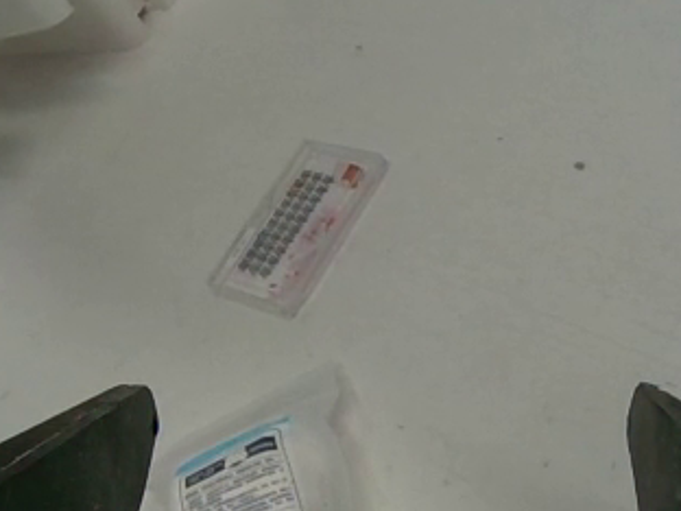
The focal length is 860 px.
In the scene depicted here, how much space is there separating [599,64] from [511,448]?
0.257m

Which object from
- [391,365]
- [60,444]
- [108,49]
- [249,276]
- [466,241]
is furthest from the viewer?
[108,49]

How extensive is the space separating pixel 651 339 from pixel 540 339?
5.5 centimetres

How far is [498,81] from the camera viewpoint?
54.6 cm

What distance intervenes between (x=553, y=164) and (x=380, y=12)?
21.5cm

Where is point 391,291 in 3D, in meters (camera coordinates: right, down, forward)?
(0.029, 0.020, 0.478)

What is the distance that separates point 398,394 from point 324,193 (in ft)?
0.522

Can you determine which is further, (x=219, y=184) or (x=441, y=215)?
(x=219, y=184)

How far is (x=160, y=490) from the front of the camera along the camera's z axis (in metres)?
0.459

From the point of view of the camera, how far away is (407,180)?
52.5 cm

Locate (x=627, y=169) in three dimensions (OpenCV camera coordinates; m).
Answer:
(0.160, -0.048, 0.466)

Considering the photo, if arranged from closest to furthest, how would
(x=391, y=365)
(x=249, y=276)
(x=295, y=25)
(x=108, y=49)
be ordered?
(x=391, y=365)
(x=249, y=276)
(x=295, y=25)
(x=108, y=49)

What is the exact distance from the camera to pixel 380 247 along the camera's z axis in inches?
19.74

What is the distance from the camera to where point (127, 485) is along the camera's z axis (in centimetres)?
14.1

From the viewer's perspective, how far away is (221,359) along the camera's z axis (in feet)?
1.631

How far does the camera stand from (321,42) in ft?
2.102

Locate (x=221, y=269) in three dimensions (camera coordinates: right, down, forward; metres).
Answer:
(-0.072, 0.009, 0.540)

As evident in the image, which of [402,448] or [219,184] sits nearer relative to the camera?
[402,448]

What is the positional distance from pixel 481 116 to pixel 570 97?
0.183 ft

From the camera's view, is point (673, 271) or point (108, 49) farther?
point (108, 49)

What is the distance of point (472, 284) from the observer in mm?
460

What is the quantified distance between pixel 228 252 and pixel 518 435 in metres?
0.232

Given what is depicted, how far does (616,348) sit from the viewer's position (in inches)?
15.90
